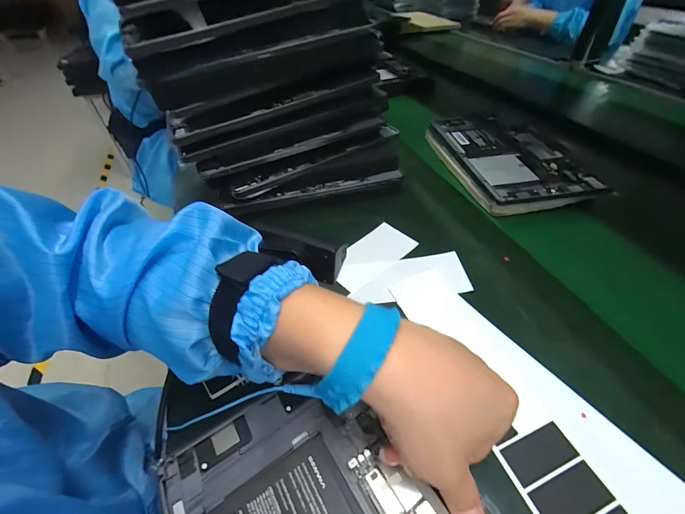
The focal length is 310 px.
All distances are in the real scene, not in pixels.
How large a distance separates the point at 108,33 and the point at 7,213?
0.695 m

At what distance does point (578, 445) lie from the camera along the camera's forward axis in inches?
8.91

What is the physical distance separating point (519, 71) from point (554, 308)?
0.920 meters

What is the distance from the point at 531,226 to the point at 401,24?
1150mm

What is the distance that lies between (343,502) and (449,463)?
0.084 m

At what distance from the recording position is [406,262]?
36.5 cm

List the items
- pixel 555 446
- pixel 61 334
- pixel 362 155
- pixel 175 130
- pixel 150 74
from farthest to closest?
1. pixel 362 155
2. pixel 175 130
3. pixel 150 74
4. pixel 555 446
5. pixel 61 334

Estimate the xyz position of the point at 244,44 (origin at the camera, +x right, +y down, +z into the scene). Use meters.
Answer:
(-0.097, -0.211, 0.311)

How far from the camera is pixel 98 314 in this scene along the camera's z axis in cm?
19.4

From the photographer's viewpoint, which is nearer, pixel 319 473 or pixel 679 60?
pixel 319 473

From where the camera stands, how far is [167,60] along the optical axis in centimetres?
29.3

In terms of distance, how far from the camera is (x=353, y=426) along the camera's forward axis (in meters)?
0.224

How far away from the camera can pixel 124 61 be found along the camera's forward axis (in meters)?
0.636

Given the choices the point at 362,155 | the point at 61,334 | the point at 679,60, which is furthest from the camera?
the point at 679,60

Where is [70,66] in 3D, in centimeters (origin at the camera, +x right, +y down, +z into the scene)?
(-122.7, -86.1, 141.9)

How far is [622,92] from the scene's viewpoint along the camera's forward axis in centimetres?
74.1

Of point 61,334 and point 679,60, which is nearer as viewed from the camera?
point 61,334

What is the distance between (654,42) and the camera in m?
0.750

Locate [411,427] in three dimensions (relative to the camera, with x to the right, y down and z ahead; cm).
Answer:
(3.3, 8.2, 15.0)

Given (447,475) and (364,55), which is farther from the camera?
(364,55)

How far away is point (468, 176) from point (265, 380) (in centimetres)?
40.8

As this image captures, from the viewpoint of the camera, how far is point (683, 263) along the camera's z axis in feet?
1.348

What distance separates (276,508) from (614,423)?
0.249 meters
